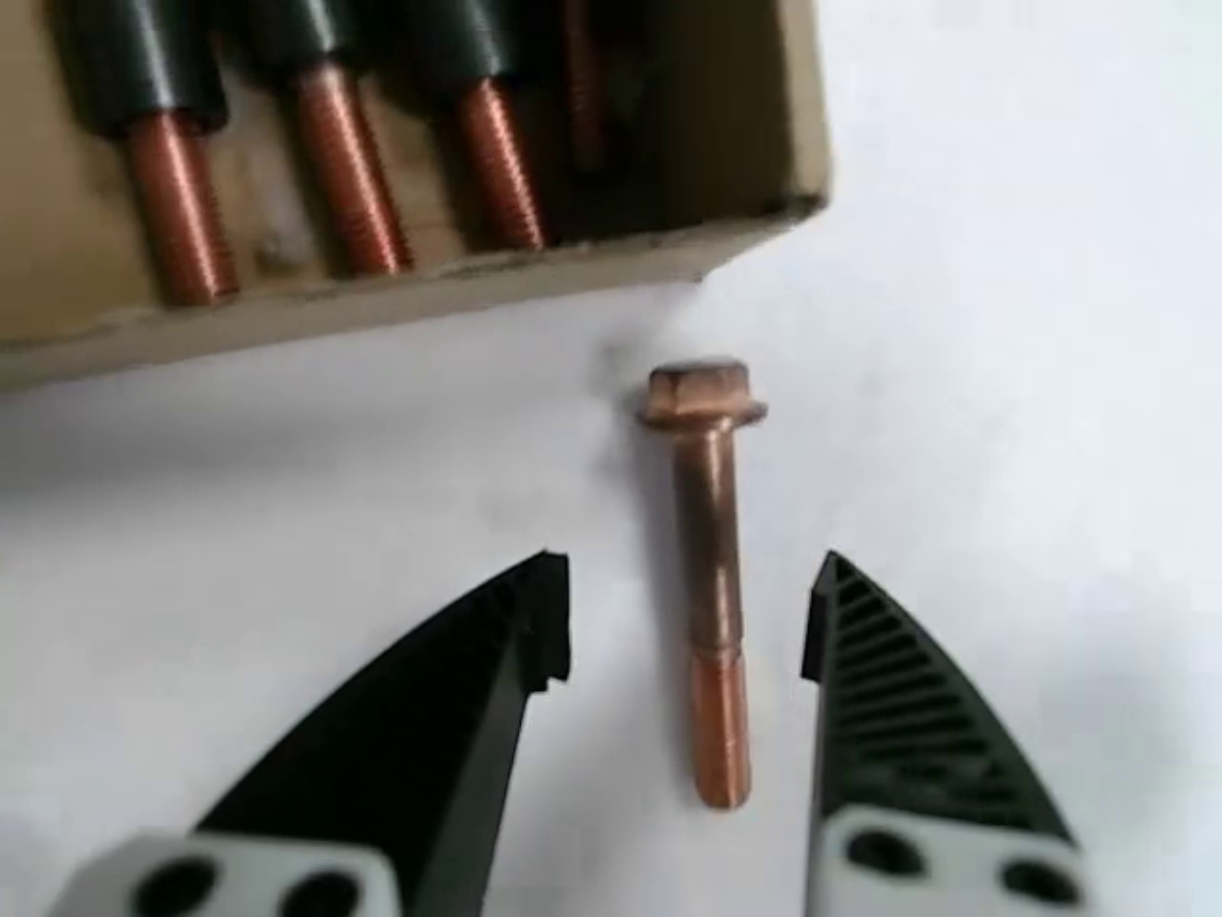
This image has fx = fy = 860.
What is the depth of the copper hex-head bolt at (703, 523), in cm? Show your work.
Real size: about 7.7 cm
Opposite edges: (703, 363), (703, 801)
Size in pixels = 801 - 363 = 438 px
Depth = focal length * real size / size in pixels = 860 * 7.7 / 438 = 15.1 cm
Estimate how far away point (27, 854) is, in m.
0.147
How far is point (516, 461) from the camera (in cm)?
15.1
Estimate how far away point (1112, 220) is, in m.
0.157
